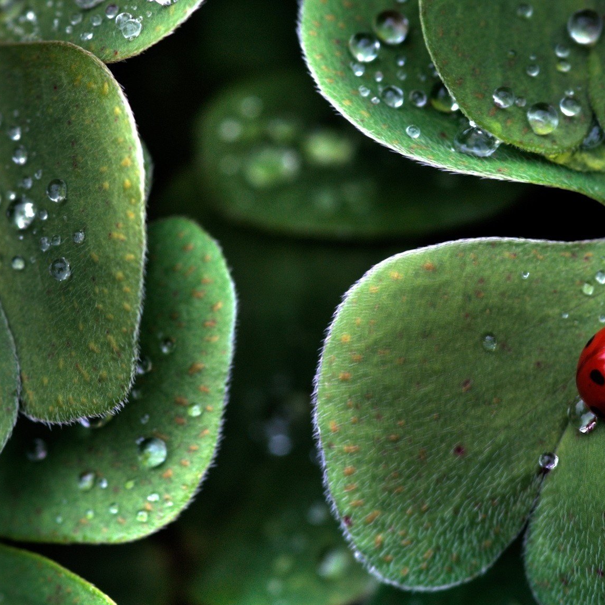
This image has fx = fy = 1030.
Relative to the camera, the spot at (201, 191) sits at a depth of 82 mm.
As the crow flies, the green leaf at (325, 170) to the spot at (584, 101) is 25 mm.
Depth-wise, of the spot at (108, 50) and the green leaf at (325, 170), the nearer is the spot at (108, 50).
Looking through the camera, the spot at (429, 332) is about 58 mm away.
Seen from the camera, the spot at (584, 101) lies at a depth of 60 mm.
The spot at (429, 332) and the spot at (108, 50) are 24 mm apart.
